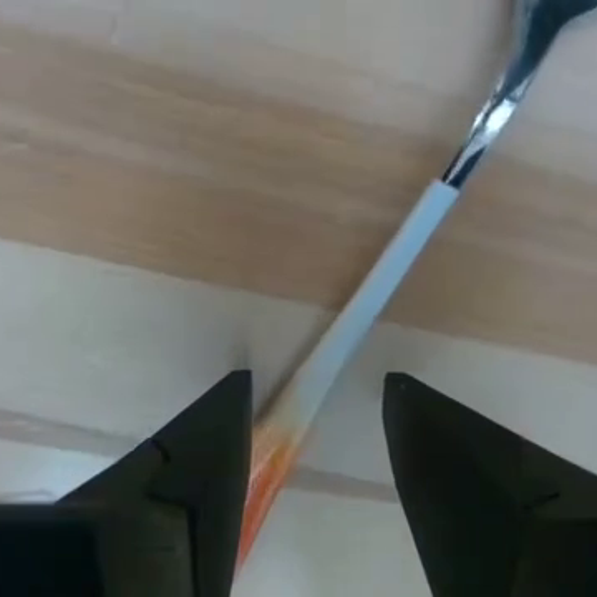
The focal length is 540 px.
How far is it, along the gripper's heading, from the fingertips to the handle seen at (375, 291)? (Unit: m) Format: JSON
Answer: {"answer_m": 0.013}
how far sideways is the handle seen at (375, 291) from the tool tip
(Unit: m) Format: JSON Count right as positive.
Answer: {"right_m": 0.012}
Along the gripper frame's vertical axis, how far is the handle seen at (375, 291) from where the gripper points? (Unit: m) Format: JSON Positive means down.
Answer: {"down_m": -0.018}
